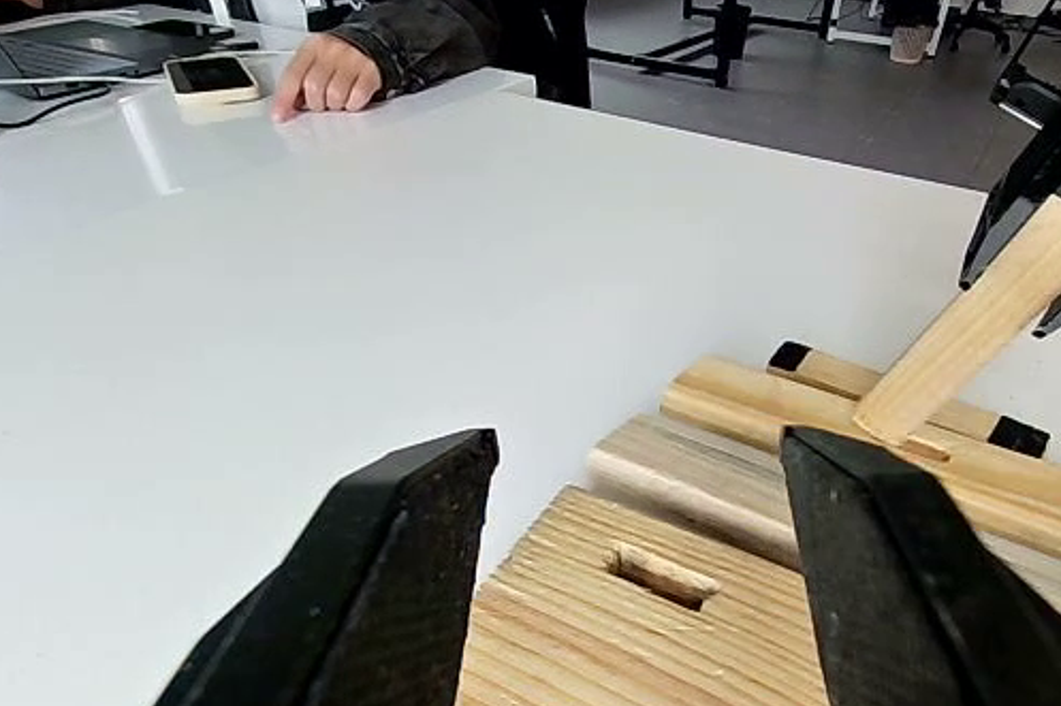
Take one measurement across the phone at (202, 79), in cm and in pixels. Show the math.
Physical span ≈ 8.9 cm
Endpoints: (169, 79), (255, 79)
Span in the image = 255 − 169 = 86 px
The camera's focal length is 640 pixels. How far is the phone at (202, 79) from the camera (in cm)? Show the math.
Depth = focal length × physical span / span in the image = 640 × 8.9 / 86 = 66.2 cm
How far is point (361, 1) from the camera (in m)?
0.85
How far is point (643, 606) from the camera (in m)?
0.20
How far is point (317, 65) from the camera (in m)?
0.65
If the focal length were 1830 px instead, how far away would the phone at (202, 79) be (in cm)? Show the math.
Depth = focal length × physical span / span in the image = 1830 × 8.9 / 86 = 189.4 cm
